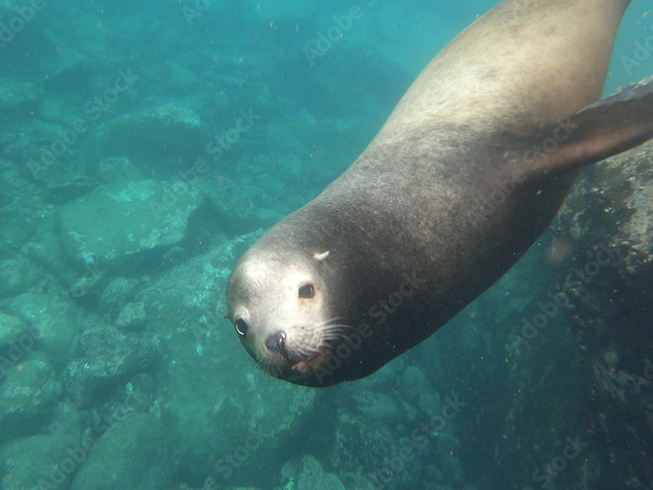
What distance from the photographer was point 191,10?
2362 centimetres

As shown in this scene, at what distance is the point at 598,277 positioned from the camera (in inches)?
134

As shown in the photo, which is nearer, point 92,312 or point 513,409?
point 513,409

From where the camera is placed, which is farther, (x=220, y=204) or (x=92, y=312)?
(x=220, y=204)

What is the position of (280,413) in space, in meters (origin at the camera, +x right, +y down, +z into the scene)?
(-0.78, 2.68, 6.85)

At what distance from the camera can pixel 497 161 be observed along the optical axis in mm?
2740

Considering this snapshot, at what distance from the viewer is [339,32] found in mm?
23499

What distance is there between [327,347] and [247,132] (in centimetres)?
1388

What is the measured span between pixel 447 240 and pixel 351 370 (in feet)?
3.04

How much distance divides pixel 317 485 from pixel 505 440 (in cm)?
288

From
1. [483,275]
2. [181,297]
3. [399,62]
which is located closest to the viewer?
[483,275]

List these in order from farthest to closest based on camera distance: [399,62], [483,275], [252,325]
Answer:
[399,62], [483,275], [252,325]

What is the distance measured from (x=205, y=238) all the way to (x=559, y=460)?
851cm

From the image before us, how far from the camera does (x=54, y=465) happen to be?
21.8 ft

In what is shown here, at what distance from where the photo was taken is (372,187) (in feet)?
8.36

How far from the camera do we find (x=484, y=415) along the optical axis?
6.34 meters

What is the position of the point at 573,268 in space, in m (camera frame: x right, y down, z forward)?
(2.15, 0.18, 3.82)

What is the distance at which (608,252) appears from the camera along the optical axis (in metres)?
3.32

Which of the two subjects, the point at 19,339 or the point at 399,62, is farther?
the point at 399,62

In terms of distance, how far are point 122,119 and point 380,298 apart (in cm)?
1208

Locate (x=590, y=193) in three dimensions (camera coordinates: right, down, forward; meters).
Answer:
(2.38, -0.49, 3.87)

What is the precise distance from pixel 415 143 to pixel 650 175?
187 centimetres

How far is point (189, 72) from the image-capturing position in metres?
17.0
